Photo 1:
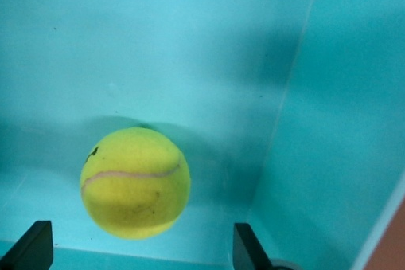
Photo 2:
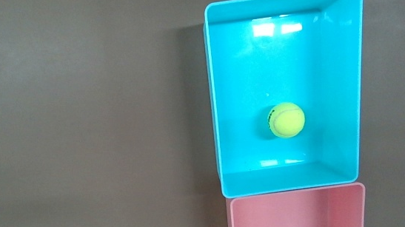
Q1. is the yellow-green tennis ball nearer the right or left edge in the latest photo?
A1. right

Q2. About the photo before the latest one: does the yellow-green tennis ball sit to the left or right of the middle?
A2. left

